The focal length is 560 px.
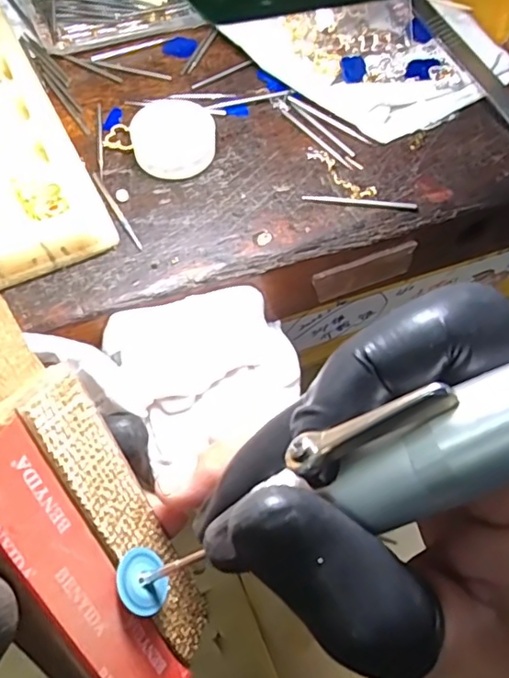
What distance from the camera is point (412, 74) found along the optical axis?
24.3 centimetres

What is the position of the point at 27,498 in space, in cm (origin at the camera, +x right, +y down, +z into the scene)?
(-5.5, 3.8, 13.6)

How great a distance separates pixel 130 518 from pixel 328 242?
11.7 centimetres

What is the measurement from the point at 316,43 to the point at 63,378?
0.19 m

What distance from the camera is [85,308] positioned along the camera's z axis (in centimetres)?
19.0

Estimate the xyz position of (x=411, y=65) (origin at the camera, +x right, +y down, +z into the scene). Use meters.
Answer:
(0.071, -0.124, 0.246)

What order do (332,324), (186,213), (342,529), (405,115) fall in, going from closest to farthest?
(342,529) → (186,213) → (405,115) → (332,324)

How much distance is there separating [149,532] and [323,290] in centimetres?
11.3

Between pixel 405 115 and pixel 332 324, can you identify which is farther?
pixel 332 324

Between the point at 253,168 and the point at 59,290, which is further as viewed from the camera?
the point at 253,168

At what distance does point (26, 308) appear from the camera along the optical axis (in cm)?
18.9

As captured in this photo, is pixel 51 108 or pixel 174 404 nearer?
pixel 174 404

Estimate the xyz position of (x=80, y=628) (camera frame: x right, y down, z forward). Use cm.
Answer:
(-4.4, 7.4, 14.5)

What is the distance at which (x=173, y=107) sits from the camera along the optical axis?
0.711ft

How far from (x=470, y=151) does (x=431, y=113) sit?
0.02 m

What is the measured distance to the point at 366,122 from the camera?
8.98 inches

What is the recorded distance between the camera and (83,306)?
7.48 inches

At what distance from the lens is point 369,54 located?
0.825ft

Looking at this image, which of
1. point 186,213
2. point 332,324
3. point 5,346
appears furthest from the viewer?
point 332,324

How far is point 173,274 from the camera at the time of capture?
197mm

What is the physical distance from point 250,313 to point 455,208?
0.09 meters

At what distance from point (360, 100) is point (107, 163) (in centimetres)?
10.9

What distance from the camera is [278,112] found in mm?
237
